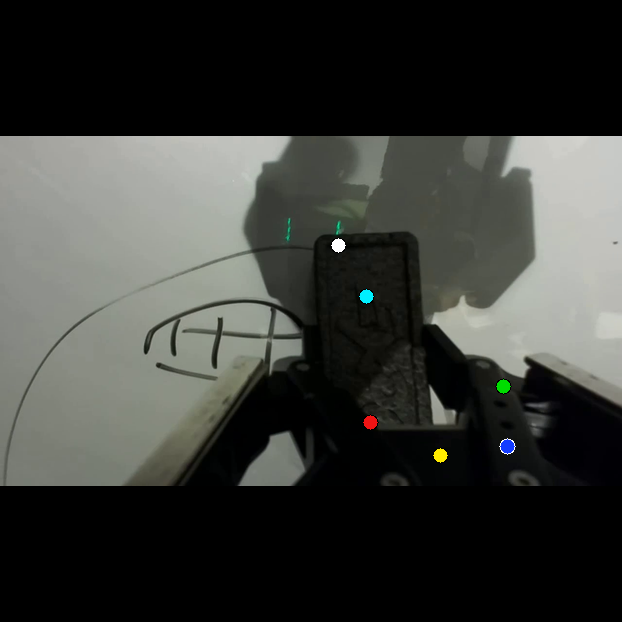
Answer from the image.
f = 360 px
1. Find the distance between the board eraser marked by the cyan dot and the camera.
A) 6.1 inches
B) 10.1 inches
A
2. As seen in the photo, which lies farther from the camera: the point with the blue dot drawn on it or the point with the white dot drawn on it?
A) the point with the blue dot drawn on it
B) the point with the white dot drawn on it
B
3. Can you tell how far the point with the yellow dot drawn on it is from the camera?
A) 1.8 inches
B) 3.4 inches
B
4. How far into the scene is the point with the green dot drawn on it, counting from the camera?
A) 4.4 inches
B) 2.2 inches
A
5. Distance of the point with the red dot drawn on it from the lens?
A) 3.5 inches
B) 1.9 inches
A
